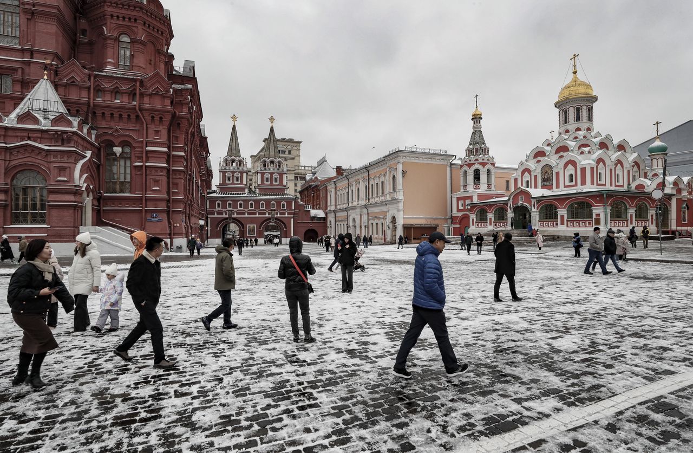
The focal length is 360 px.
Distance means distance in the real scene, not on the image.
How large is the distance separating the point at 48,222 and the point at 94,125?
834cm

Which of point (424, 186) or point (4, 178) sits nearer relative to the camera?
point (4, 178)

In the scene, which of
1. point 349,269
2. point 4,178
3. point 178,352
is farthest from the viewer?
point 4,178

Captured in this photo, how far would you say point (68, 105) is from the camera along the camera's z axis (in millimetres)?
25797

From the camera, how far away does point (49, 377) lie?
4.32 metres

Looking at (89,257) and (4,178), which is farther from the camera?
(4,178)

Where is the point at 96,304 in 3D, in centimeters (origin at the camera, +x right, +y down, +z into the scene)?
(-589, 183, 859)

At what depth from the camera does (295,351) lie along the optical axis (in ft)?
17.1

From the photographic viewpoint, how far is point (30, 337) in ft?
12.8

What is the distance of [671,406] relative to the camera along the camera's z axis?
353cm

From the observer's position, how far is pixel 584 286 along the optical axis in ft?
34.1

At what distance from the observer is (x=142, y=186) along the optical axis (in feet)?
87.9

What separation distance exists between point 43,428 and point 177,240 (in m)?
27.6

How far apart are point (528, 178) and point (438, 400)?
46737mm

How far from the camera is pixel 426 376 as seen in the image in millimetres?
4320

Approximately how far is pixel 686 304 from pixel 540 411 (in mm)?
7146

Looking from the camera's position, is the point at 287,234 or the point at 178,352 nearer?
the point at 178,352

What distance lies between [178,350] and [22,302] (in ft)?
6.67

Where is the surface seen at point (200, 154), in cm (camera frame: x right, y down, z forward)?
(-1777, -877, 4422)

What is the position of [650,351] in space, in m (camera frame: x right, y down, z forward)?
(4.22, 1.73, 5.06)

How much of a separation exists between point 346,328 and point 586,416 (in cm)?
374

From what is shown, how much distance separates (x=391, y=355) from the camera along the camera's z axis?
5.01 metres

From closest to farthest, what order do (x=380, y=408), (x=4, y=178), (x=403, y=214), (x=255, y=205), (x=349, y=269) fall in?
(x=380, y=408)
(x=349, y=269)
(x=4, y=178)
(x=403, y=214)
(x=255, y=205)
